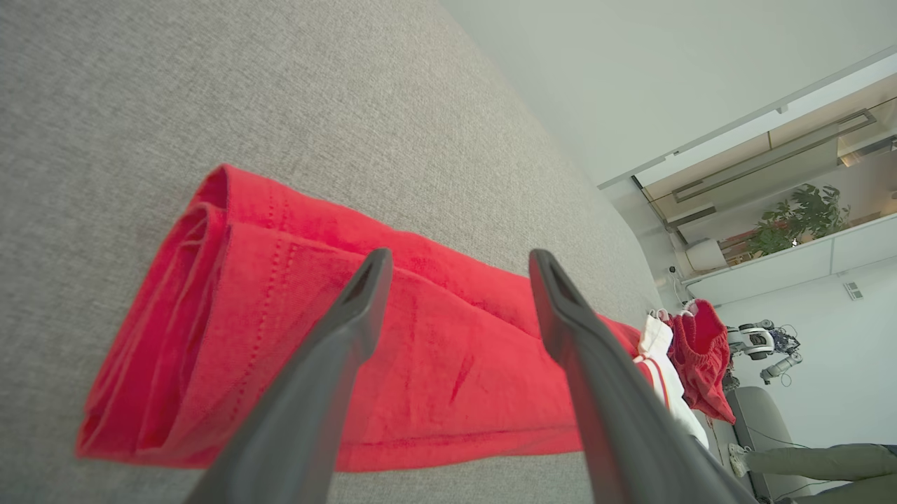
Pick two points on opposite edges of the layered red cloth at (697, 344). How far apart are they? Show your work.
Real size ≈ 15.2 cm
Edge pixels: (694, 300), (703, 412)
Size in pixels = √((703 − 694)² + (412 − 300)²) = 112 px
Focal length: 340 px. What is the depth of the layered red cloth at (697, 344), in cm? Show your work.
Depth = focal length × real size ÷ size in pixels = 340 × 15.2 ÷ 112 = 46.1 cm
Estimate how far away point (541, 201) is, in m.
0.312
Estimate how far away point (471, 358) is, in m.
0.157
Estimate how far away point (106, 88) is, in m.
0.104
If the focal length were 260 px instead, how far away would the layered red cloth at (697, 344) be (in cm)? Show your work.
Depth = focal length × real size ÷ size in pixels = 260 × 15.2 ÷ 112 = 35.3 cm
